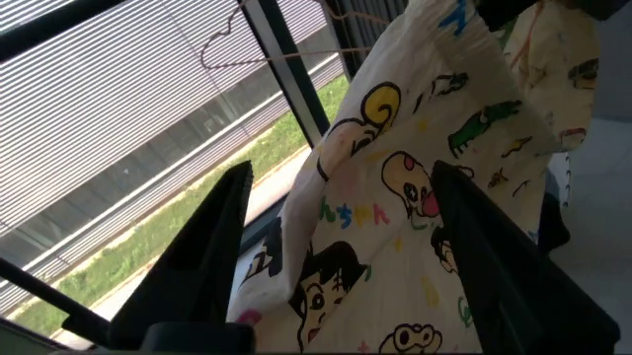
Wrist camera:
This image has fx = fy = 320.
### Find the distance between pixel (592, 187) and the camera.
45.3 inches

### What depth would a depth sensor at the camera report for pixel (590, 252)?
40.1 inches

### From the camera's point of view, is pixel (601, 118) or pixel (578, 193) farther away?
pixel (601, 118)

### Estimate depth: pixel (358, 53).
52.3 inches

### I'd like the distance from the camera to pixel (612, 28).
46.1 inches

### Find the depth of pixel (582, 261).
39.7 inches

